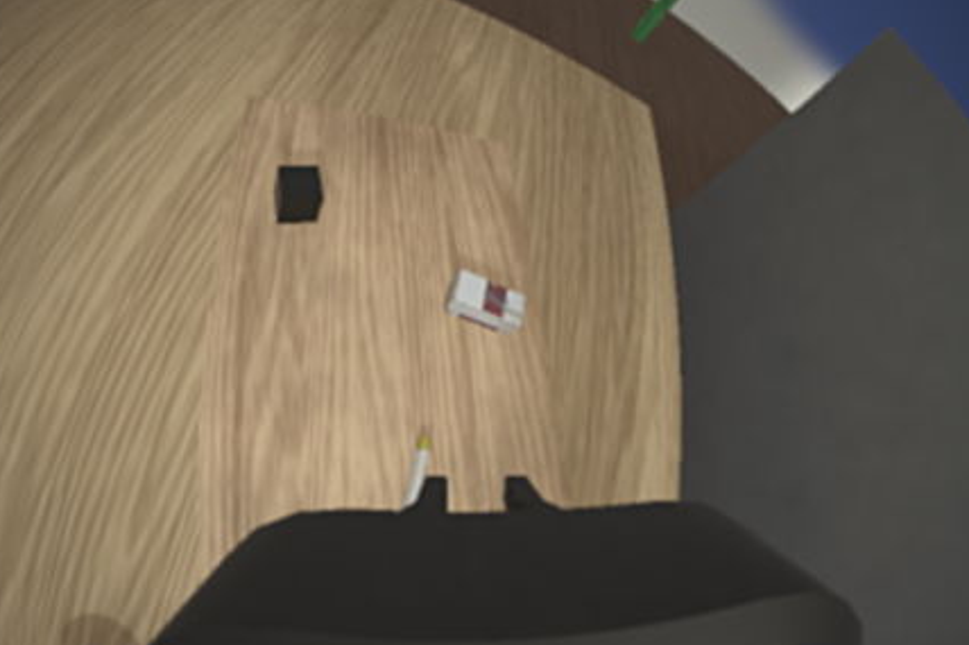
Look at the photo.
The sideways and vertical offset from the gripper's axis to the block at 297,193 is 13 centimetres to the left and 14 centimetres up.
From the end effector fingertips to the pencil it is 21 centimetres.
The distance from the fingertips to the spot at 148,596 is 26 centimetres.
The straight-line distance between the gripper tips and the box at 485,302 is 27 centimetres.
